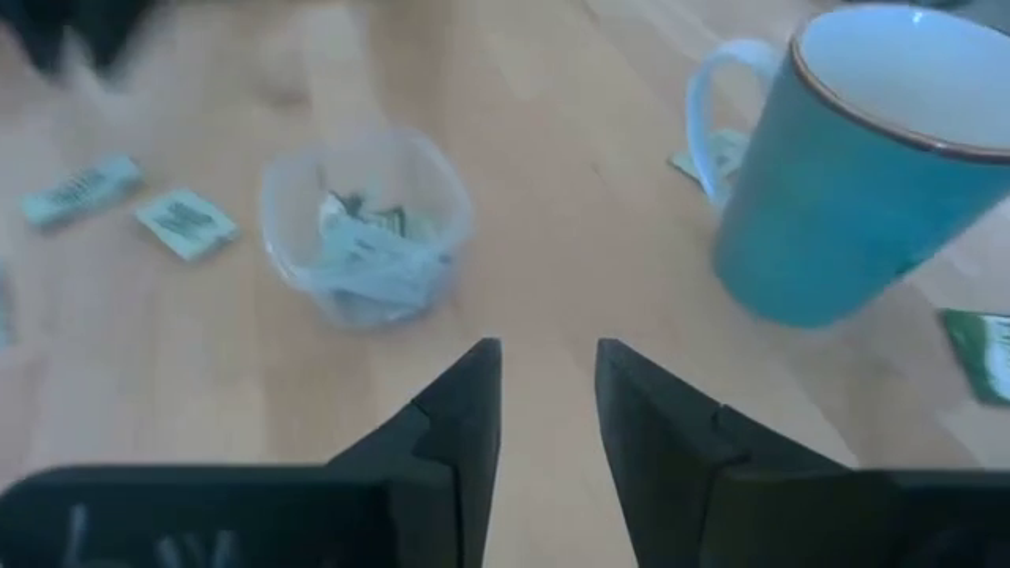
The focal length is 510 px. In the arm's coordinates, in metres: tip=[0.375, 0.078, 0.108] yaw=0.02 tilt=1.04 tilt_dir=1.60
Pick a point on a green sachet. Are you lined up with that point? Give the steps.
Green sachet: at (976, 330)
Spot straight below the gripper: (538, 517)
Gap right in the image ≈ 0.219 m
Gap up in the image ≈ 0.085 m
Image right, in the arm's axes = (cos(yaw), sin(yaw)) = (cos(0.02), sin(0.02)) = (1.000, 0.020)
Image up, in the arm's axes = (-sin(yaw), cos(yaw)) = (-0.020, 1.000)
Move = gap right · image right + gap up · image up = 0.219 · (1.000, 0.020) + 0.085 · (-0.020, 1.000) = (0.217, 0.089) m
Goal = tip + move = (0.375, 0.078) + (0.217, 0.089) = (0.592, 0.167) m
Length of the move = √(0.217² + 0.089²) = 0.235 m
Lined up (within 0.02 m)? 0.235 ≥ 0.02, so no
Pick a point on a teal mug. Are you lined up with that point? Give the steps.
Teal mug: at (875, 171)
Spot straight below the gripper: (538, 517)
Gap right in the image ≈ 0.115 m
Gap up in the image ≈ 0.084 m
Image right, in the arm's axes = (cos(yaw), sin(yaw)) = (cos(0.02), sin(0.02)) = (1.000, 0.020)
Image up, in the arm's axes = (-sin(yaw), cos(yaw)) = (-0.020, 1.000)
Move = gap right · image right + gap up · image up = 0.115 · (1.000, 0.020) + 0.084 · (-0.020, 1.000) = (0.113, 0.086) m
Goal = tip + move = (0.375, 0.078) + (0.113, 0.086) = (0.488, 0.164) m
Length of the move = √(0.113² + 0.086²) = 0.142 m
Lined up (within 0.02 m)? 0.142 ≥ 0.02, so no
